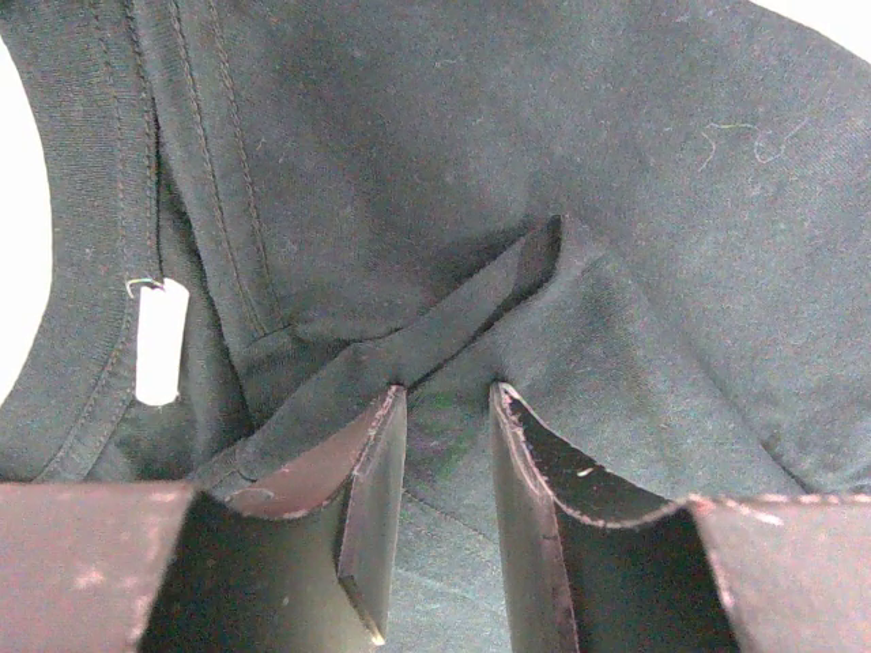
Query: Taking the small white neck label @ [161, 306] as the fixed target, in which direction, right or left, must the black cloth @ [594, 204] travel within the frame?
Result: left
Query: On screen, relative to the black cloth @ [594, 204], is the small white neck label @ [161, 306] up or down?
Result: down
